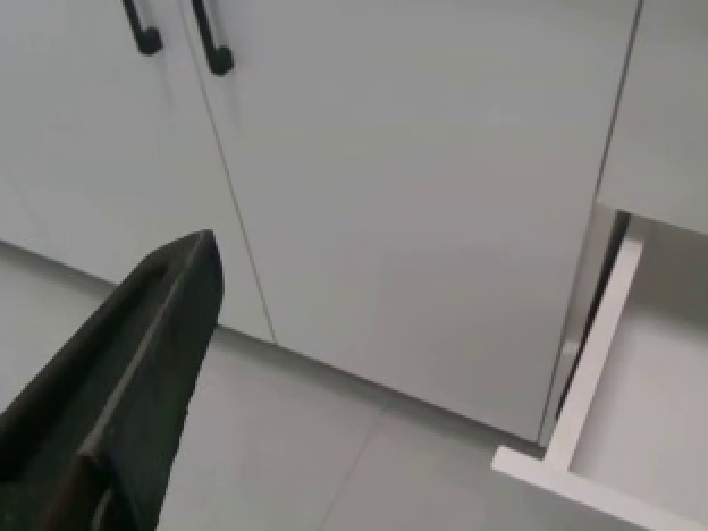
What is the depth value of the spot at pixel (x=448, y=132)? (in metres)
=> 0.632
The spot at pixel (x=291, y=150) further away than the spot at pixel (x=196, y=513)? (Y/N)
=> N
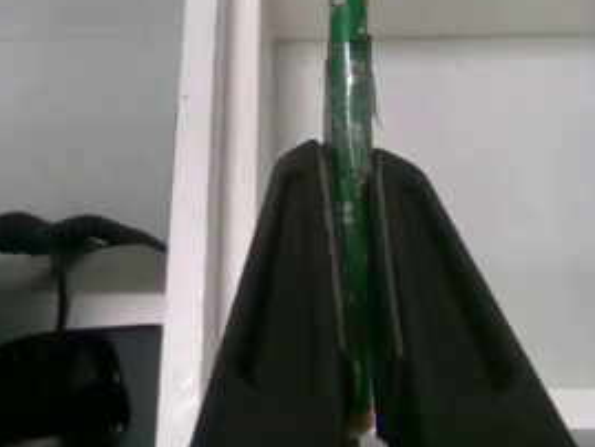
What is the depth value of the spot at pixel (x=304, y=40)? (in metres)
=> 0.533
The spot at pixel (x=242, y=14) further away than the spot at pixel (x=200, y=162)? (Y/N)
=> Y
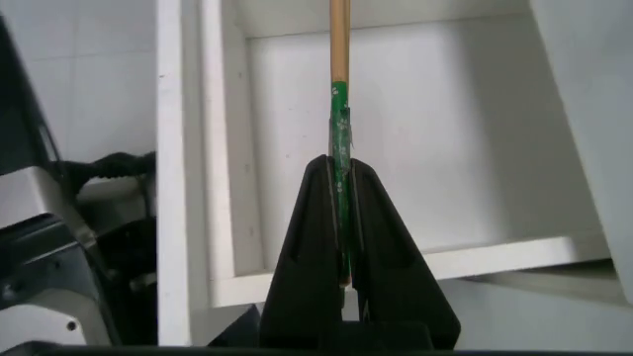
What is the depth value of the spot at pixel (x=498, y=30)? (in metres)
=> 0.437
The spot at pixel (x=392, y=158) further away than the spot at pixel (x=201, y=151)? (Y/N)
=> Y
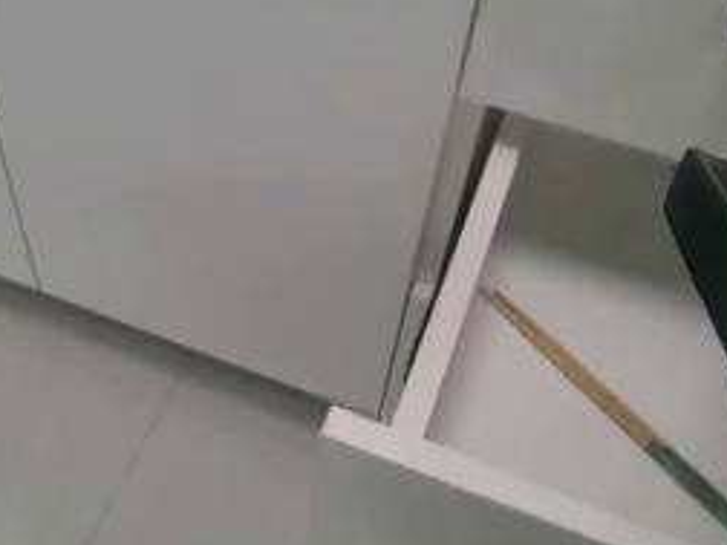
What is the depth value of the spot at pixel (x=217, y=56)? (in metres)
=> 0.653
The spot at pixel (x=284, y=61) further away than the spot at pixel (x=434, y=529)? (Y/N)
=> Y
